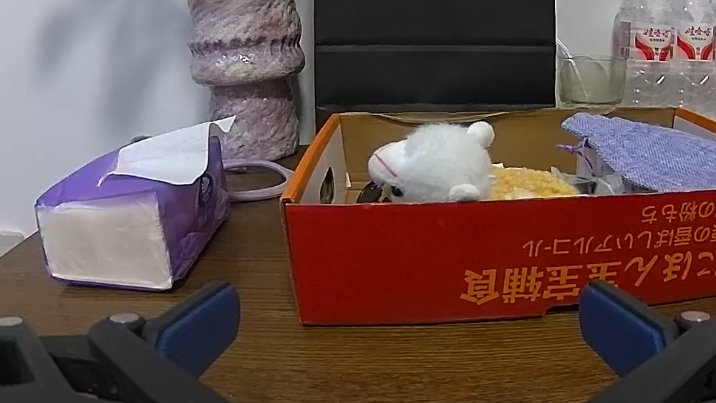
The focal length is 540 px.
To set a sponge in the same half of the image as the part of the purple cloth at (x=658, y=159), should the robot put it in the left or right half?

Right.

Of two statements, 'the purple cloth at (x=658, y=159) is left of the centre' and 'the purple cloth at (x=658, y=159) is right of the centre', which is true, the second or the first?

The second.

